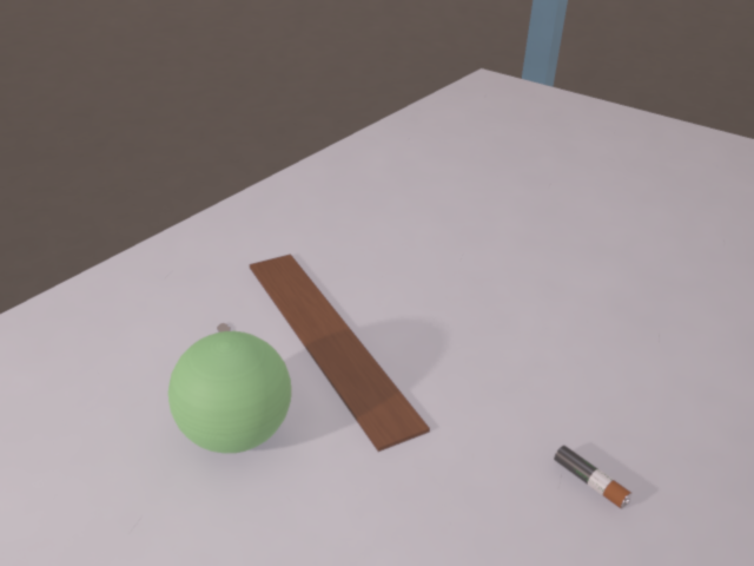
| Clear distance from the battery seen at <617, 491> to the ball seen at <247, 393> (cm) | 15.0 |
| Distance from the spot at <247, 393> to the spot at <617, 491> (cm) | 20.0 |
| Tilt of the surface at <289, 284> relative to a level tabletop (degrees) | 0 |
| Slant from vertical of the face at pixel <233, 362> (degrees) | 68 |
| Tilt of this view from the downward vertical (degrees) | 55 |
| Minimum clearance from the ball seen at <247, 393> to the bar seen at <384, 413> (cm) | 4.0 |
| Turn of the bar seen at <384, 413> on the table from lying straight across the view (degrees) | 62 |
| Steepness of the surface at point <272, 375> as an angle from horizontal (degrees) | 53 |
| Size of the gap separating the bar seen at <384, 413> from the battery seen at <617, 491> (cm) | 7.1 |
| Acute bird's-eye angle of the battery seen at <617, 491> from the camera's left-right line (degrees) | 49 |
